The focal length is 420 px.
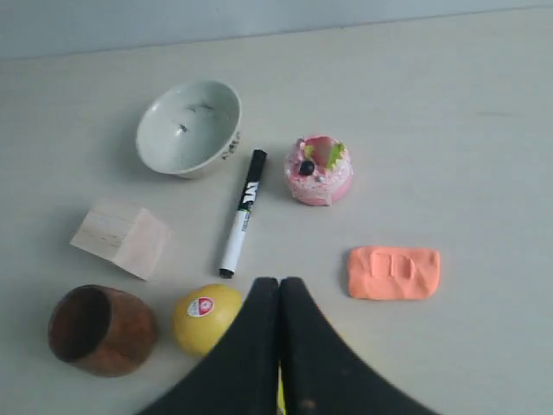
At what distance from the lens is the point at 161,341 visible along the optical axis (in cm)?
41.8

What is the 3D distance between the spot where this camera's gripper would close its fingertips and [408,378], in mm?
271

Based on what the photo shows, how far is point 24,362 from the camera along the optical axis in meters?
0.455

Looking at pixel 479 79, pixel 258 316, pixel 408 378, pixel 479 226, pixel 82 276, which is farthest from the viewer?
pixel 82 276

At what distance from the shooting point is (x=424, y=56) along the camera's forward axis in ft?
1.575

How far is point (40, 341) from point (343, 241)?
1.119ft

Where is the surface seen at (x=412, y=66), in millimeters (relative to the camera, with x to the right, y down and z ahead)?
(154, -139, 480)

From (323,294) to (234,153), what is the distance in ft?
0.655

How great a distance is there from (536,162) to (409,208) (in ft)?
0.387

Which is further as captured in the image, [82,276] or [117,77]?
[117,77]

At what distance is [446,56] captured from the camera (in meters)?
0.471

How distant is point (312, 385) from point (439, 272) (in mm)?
330

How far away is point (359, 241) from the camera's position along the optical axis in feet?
1.328

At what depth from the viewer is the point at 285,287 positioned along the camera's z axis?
4.18 inches

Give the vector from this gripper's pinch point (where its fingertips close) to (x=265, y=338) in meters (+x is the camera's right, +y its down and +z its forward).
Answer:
(-0.003, -0.005, -0.037)

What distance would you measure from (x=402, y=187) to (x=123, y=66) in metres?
0.458

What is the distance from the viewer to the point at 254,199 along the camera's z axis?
17.90 inches

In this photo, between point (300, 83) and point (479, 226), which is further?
point (300, 83)

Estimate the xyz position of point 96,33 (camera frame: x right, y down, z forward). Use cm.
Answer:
(-27.2, -23.9, 65.3)

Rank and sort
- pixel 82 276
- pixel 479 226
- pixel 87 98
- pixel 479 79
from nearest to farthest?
pixel 479 226 → pixel 479 79 → pixel 82 276 → pixel 87 98

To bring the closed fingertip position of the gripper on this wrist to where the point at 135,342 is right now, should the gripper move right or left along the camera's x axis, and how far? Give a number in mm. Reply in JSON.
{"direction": "left", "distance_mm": 124}

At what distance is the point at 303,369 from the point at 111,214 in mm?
399

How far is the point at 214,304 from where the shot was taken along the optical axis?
0.361 m

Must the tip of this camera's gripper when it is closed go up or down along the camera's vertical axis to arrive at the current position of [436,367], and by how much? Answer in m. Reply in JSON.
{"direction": "down", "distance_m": 0.105}

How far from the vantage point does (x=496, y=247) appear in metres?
0.366

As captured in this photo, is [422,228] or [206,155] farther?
[206,155]

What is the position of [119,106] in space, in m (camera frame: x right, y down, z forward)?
(-0.220, -0.118, 0.605)
